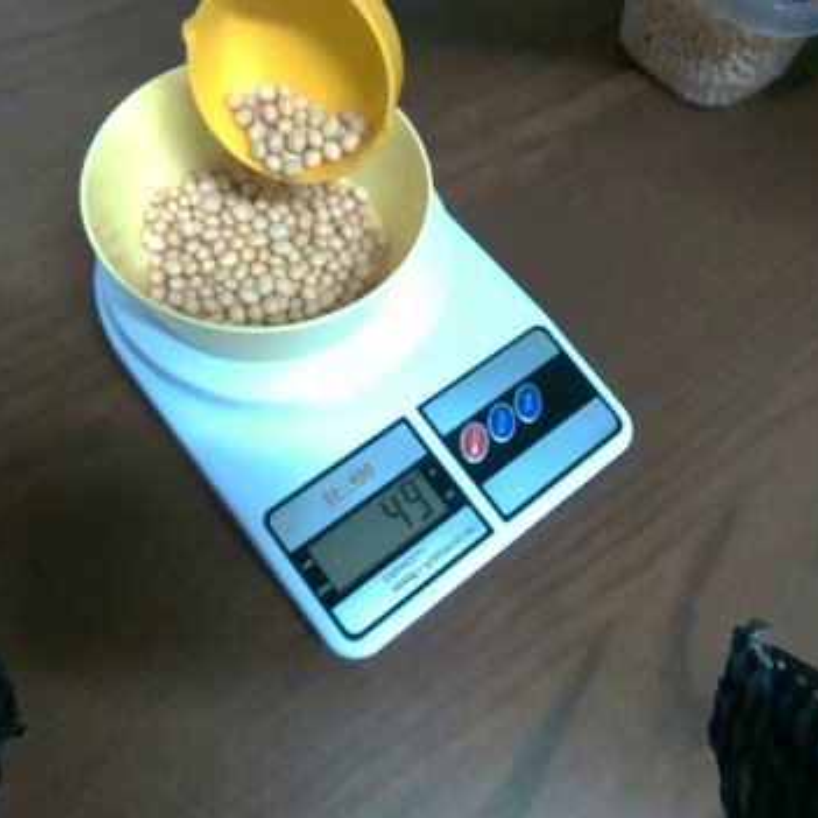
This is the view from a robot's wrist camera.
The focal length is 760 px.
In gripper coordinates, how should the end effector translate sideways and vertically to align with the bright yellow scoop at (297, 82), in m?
It's 0.025 m to the left and 0.062 m up.

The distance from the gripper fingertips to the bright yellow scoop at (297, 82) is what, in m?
Estimated at 0.230 m.

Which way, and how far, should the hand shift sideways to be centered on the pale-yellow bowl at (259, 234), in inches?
Maybe 1.6 in to the left.

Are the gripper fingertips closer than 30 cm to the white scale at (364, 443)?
yes

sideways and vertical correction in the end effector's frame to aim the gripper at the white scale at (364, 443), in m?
The sideways and vertical offset from the gripper's axis to the white scale at (364, 443) is 0.002 m to the left and 0.061 m down.

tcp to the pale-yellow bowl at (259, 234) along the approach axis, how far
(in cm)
21.9 cm from the fingertips.

